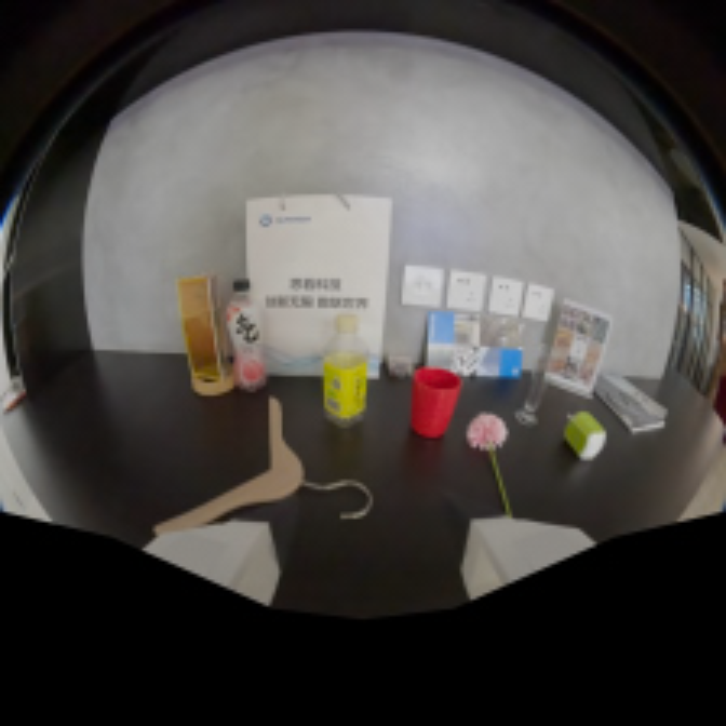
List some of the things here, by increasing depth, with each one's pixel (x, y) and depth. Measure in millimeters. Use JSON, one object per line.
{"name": "wooden clothes hanger", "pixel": [286, 471], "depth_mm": 333}
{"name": "red cup", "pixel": [432, 390], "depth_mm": 379}
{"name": "clear plastic bottle", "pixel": [345, 358], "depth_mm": 388}
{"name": "pink flower", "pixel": [487, 432], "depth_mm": 392}
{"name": "clear glass vase", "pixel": [539, 377], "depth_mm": 423}
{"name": "gold trophy", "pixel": [199, 309], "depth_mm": 438}
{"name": "clear plastic bottle", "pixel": [244, 328], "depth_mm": 453}
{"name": "white paper bag", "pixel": [312, 260], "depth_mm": 465}
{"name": "framed picture", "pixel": [581, 338], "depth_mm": 536}
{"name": "white wall socket", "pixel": [422, 286], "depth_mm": 576}
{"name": "white wall socket", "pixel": [507, 293], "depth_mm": 579}
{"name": "white wall socket", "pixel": [465, 290], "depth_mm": 579}
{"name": "white wall socket", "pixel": [539, 299], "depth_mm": 581}
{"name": "blue and white box", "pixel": [465, 345], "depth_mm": 609}

